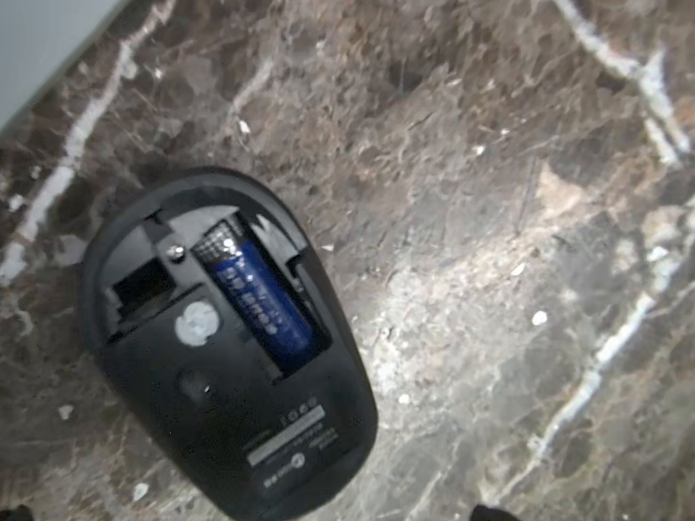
Input: Report the point-to-point distance between the spot at (348, 239) and the spot at (378, 469). Answer in centimeters. Format: JSON
Output: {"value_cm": 7.1}
Input: From the camera, how far is the spot at (421, 470) in centimeters? Format: JSON
Output: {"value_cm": 16.2}
Input: What is the distance between the camera and the spot at (378, 469) in centimeters? Format: JSON
Output: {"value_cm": 15.8}
Input: Compute the depth of the spot at (244, 113) in camera coordinates. Answer in centimeters. Format: JSON
Output: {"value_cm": 13.6}
Input: What's the 3D distance the spot at (389, 53) to the spot at (244, 113) in centimeters? Format: JSON
Output: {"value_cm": 4.6}
